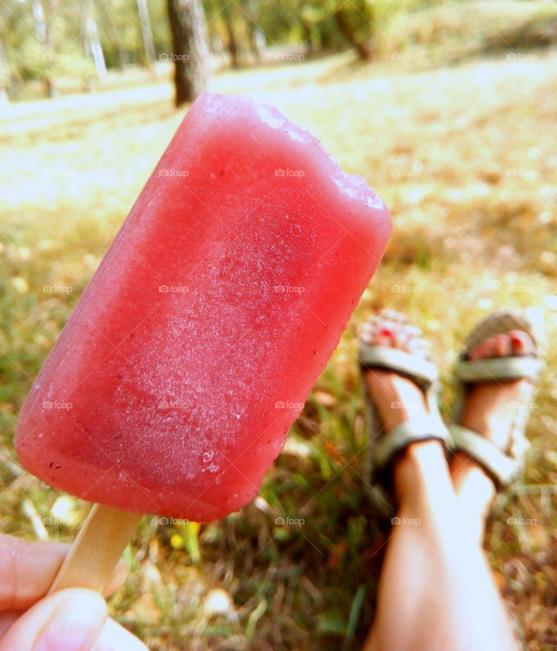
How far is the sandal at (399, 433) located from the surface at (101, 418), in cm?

Close to 35.1 cm.

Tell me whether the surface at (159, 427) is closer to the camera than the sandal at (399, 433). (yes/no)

Yes

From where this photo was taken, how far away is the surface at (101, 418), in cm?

Roughly 45.7 cm from the viewpoint.

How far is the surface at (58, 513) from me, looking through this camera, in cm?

Somewhere near 64.2 cm.

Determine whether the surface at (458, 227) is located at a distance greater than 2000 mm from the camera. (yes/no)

No

